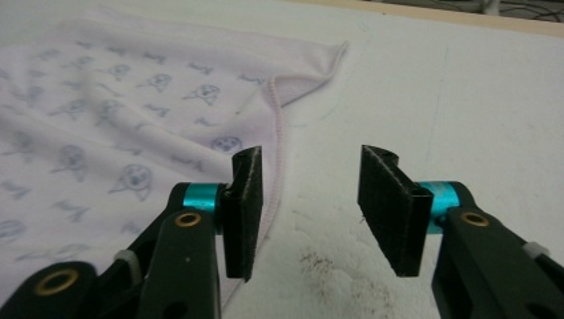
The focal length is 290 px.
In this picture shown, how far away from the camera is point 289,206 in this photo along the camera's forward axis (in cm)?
17.4

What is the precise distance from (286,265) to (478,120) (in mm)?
172

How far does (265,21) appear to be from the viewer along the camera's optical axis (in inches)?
12.99

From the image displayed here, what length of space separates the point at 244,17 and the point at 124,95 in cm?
16.8

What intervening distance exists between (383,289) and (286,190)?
0.249ft

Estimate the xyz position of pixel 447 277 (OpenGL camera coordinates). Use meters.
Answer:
(0.040, -0.029, -0.069)

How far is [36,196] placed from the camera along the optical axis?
7.51 inches

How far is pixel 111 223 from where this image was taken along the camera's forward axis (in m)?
0.173

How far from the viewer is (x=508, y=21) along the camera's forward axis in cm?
29.5

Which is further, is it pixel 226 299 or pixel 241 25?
pixel 241 25

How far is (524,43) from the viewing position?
10.41 inches

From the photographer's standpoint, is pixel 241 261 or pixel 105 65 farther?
pixel 105 65

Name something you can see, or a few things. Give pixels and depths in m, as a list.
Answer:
- dark speckled stain [333, 279]: 0.145 m

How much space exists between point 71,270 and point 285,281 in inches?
4.31

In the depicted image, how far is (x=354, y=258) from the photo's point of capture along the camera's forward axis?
15.1 cm

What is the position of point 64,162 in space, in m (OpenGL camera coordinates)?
(-0.158, -0.003, -0.208)

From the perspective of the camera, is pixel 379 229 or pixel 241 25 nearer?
pixel 379 229

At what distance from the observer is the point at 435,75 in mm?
244
